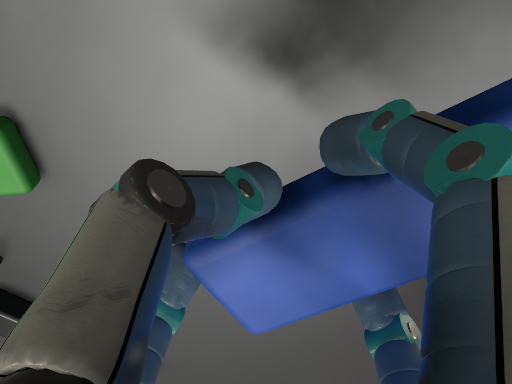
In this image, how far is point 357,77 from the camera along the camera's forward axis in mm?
206

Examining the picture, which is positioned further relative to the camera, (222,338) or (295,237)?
(222,338)

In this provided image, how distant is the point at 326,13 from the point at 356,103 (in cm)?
4.8

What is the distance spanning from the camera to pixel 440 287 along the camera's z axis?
54mm

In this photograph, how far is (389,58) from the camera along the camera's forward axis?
0.655ft

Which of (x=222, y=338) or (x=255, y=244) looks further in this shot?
(x=222, y=338)

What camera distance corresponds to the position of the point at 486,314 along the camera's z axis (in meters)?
0.048

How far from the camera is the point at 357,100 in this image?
8.39 inches

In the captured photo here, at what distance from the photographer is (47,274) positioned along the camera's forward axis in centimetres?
30.6

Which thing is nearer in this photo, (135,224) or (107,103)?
(135,224)

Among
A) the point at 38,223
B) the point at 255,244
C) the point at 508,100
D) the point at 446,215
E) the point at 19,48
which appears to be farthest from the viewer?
the point at 38,223

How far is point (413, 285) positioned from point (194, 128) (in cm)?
18.7

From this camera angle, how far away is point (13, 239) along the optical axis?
287 mm

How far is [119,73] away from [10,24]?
5.4 cm

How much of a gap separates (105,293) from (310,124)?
0.598 feet

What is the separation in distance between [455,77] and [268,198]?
0.145 meters

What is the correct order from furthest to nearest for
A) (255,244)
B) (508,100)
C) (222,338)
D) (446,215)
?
(222,338) → (255,244) → (508,100) → (446,215)

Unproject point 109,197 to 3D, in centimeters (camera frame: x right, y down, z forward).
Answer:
(-2.5, 0.1, 7.1)

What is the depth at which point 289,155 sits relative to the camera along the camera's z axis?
235 millimetres

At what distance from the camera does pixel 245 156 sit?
0.237 m

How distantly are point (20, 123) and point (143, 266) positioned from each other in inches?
8.36

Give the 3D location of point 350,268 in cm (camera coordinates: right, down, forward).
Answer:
(2.8, 2.3, 12.4)

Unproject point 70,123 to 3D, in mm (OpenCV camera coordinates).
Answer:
(-103, -38, 231)
